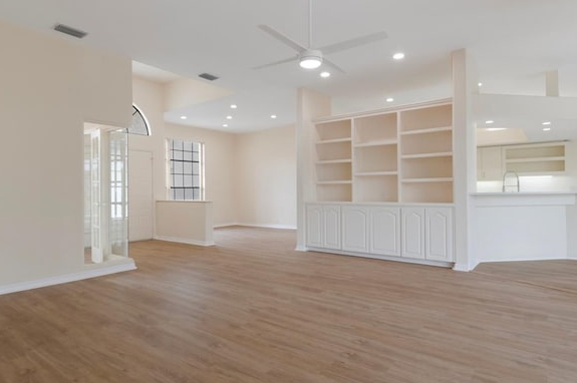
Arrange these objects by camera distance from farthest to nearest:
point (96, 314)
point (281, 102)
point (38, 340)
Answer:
1. point (281, 102)
2. point (96, 314)
3. point (38, 340)

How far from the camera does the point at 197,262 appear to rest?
557cm

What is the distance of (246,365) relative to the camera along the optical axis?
7.26 ft

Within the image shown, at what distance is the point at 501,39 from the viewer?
177 inches

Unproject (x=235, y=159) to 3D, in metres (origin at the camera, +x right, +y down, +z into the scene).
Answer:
(-1.86, -1.11, 11.85)

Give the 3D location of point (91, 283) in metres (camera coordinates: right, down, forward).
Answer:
(-2.50, 1.16, 4.29)

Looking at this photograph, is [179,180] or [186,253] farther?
[179,180]

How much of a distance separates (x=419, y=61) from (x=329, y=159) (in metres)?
2.47

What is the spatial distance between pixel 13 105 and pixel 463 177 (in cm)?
585

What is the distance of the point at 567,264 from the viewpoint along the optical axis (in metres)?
5.15

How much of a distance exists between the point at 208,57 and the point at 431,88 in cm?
434

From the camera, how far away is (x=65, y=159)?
435cm

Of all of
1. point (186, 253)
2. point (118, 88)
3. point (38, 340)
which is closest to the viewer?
point (38, 340)

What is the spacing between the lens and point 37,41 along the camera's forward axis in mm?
4140

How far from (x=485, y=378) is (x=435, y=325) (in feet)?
2.67

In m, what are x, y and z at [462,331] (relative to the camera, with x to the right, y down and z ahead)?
(1.39, 1.12, 2.74)

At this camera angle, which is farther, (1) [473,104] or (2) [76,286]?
(1) [473,104]

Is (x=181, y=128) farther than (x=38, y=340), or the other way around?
(x=181, y=128)

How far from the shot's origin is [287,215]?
34.8 ft

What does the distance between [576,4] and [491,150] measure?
5689mm

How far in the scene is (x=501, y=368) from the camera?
2174 millimetres

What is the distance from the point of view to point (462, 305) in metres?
3.37

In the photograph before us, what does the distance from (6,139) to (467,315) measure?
5234mm
